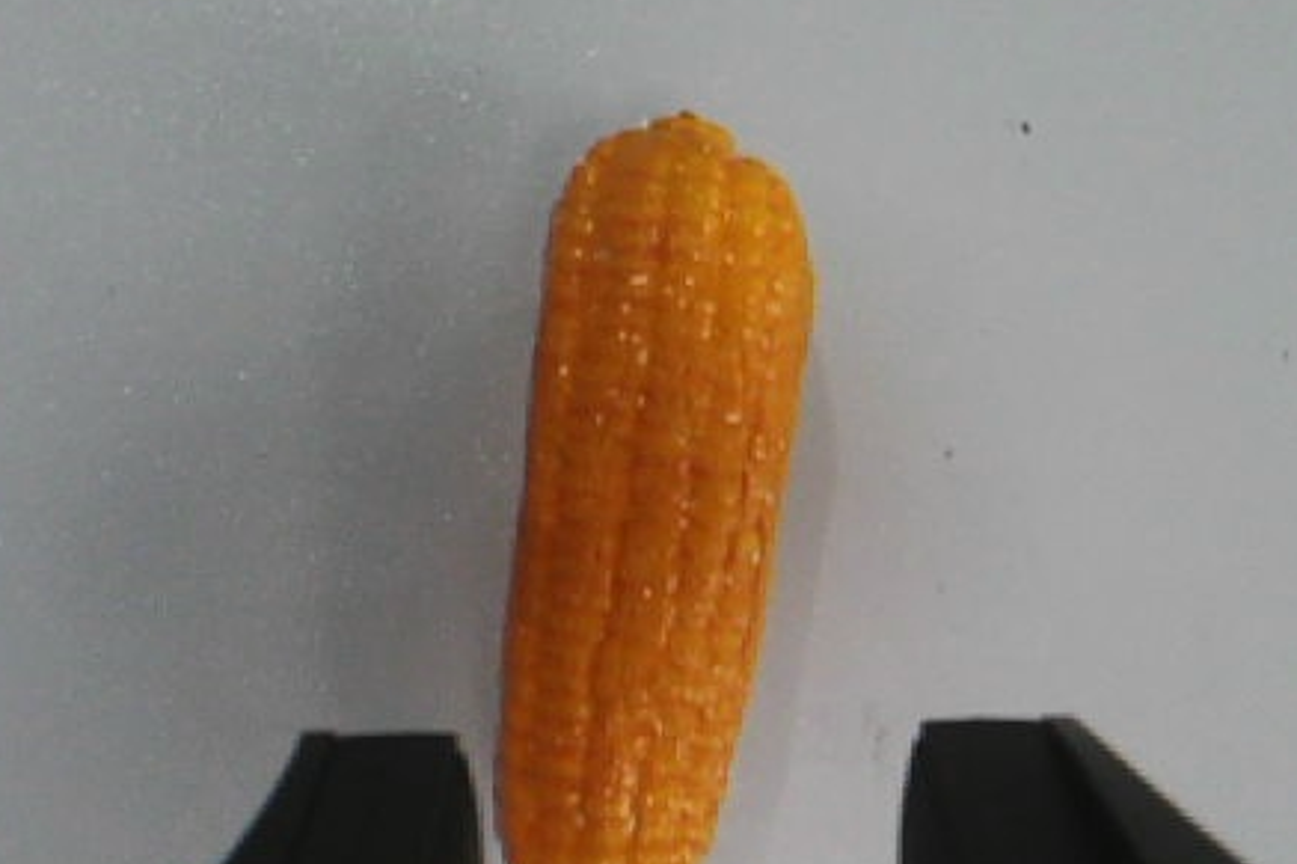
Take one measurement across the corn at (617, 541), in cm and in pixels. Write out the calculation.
True span ≈ 4.1 cm
Endpoints: (520, 530), (774, 561)
Apparent span = √((774 − 520)² + (561 − 530)²) = 256 px
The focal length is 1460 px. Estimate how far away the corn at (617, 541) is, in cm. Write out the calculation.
Distance = focal length × true span ÷ apparent span = 1460 × 4.1 ÷ 256 = 23.4 cm
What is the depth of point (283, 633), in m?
0.263
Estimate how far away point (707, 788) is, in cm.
23.0
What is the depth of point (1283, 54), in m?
0.288
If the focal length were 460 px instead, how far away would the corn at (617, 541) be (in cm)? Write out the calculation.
Distance = focal length × true span ÷ apparent span = 460 × 4.1 ÷ 256 = 7.4 cm
